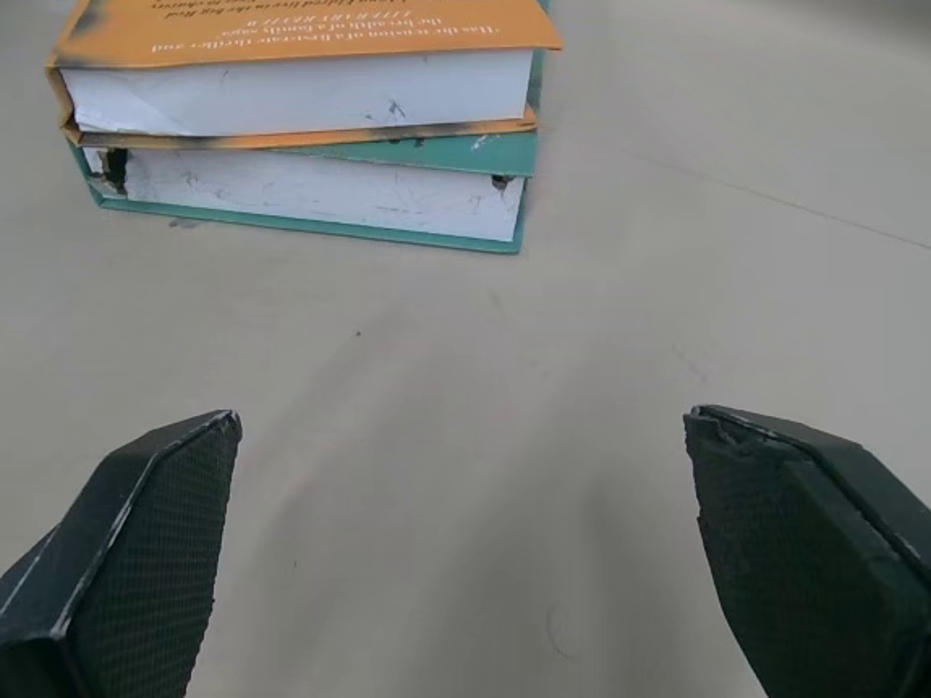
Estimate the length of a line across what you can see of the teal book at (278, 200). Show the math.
Real size ≈ 15.4 cm
Edges: (101, 206), (525, 192)
Apparent size = sqrt((525 - 101)^2 + (206 - 192)^2) = 424 px
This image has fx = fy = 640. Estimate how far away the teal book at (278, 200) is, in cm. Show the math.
Distance from the camera = focal length * real size / apparent size = 640 * 15.4 / 424 = 23.2 cm
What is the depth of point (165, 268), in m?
0.215
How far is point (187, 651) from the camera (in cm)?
7.7
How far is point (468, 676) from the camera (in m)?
0.127
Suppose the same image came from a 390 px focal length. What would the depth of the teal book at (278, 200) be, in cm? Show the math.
Distance from the camera = focal length * real size / apparent size = 390 * 15.4 / 424 = 14.2 cm
